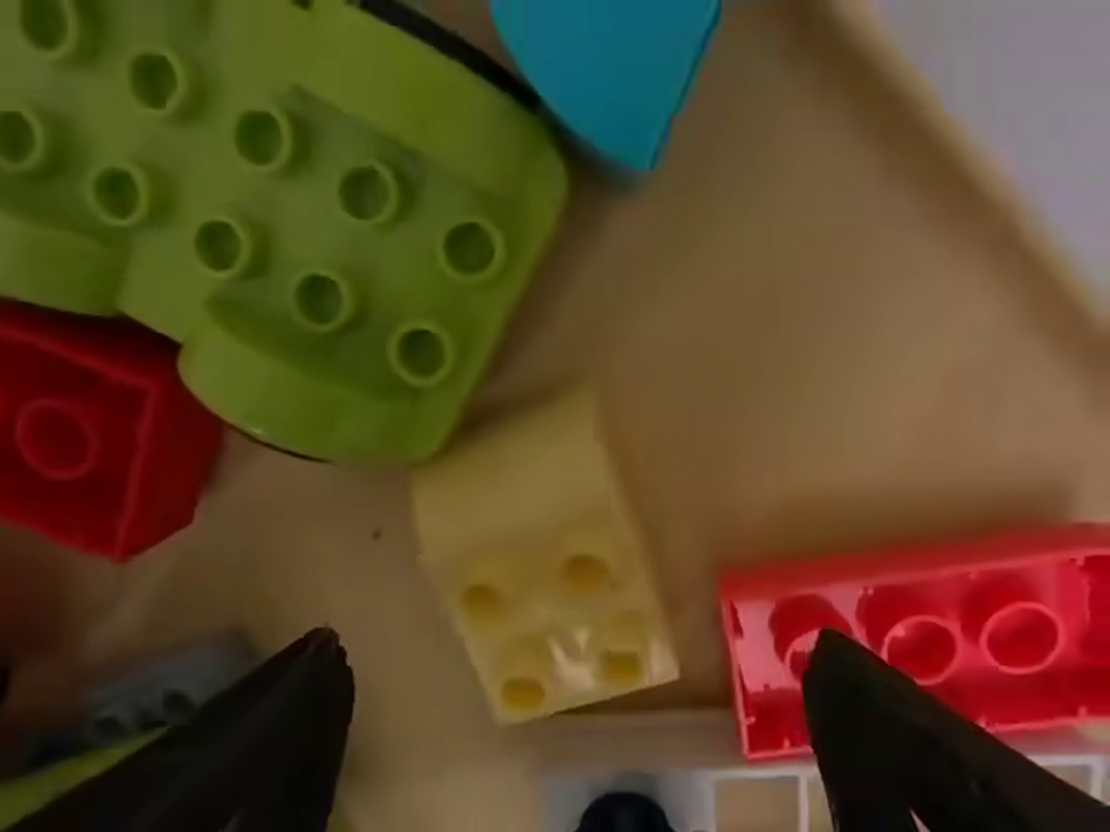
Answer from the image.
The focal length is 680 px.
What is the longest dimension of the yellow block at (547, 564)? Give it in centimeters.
5.1 centimeters or so.
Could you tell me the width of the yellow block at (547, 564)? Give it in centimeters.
Approximately 3.5 centimeters.
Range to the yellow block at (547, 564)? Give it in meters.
That's 0.109 meters.
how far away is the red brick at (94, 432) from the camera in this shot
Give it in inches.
It's 4.0 inches away.
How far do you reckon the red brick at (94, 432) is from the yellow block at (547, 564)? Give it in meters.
The distance is about 0.072 meters.
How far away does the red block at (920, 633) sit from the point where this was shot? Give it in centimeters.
Close to 11.1 centimeters.
